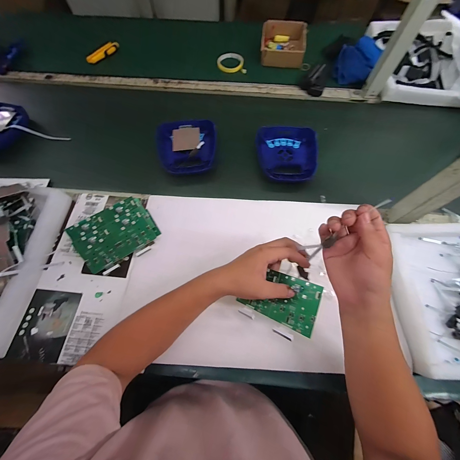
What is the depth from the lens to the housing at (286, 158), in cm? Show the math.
Opposite edges: (256, 153), (317, 153)
True size across the line of sight ≈ 16.8 cm
Apparent size = 317 - 256 = 61 px
Focal length ≈ 220 px
Distance from the camera = focal length * true size / apparent size = 220 * 16.8 / 61 = 60.6 cm
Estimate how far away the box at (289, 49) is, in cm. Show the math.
Opposite edges: (283, 20), (283, 68)
True size across the line of sight ≈ 16.8 cm
Apparent size = 68 - 20 = 48 px
Distance from the camera = focal length * true size / apparent size = 220 * 16.8 / 48 = 77.0 cm
